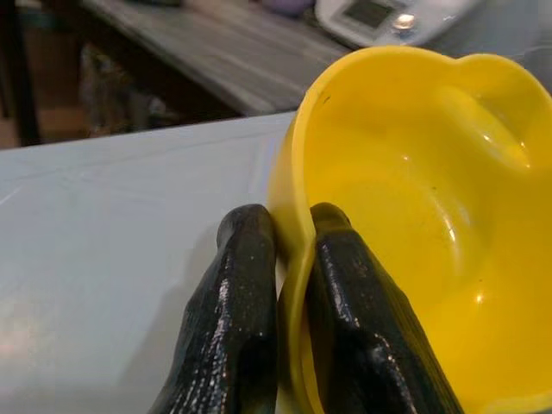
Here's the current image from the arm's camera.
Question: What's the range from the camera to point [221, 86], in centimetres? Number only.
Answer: 35.5

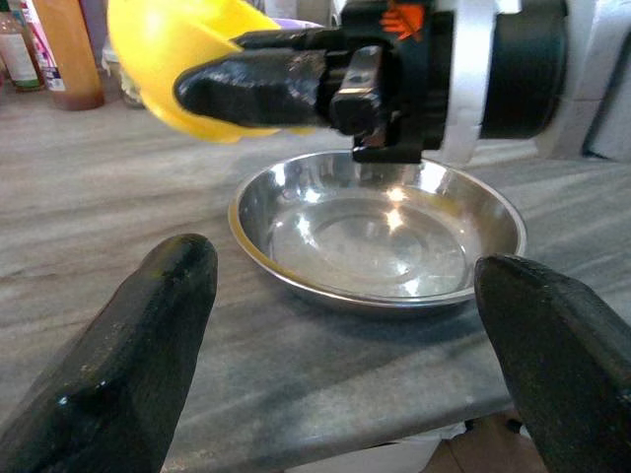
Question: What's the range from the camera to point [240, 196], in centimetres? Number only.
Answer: 22.0

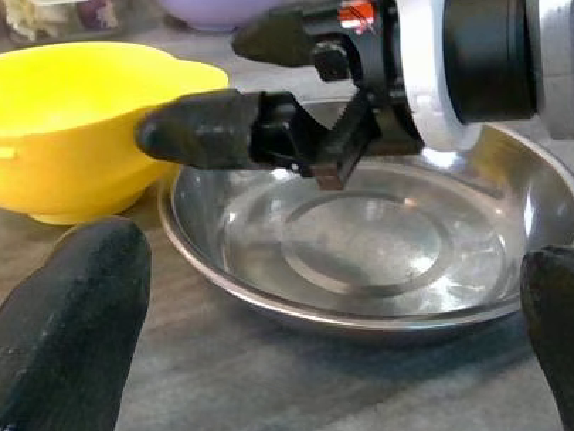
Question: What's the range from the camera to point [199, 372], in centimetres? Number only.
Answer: 18.5

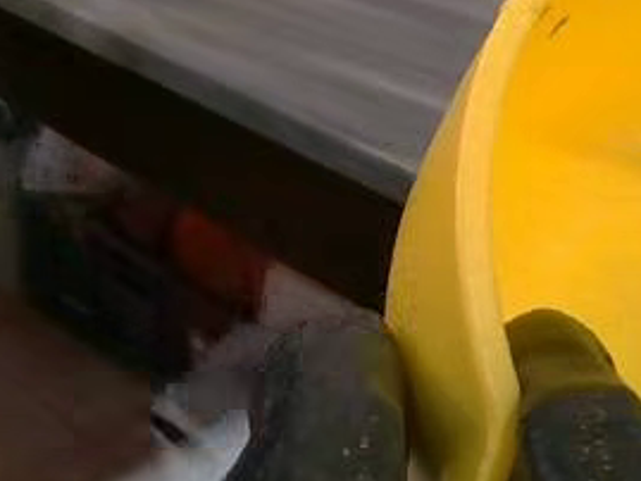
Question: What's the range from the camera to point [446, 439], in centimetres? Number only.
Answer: 7.6

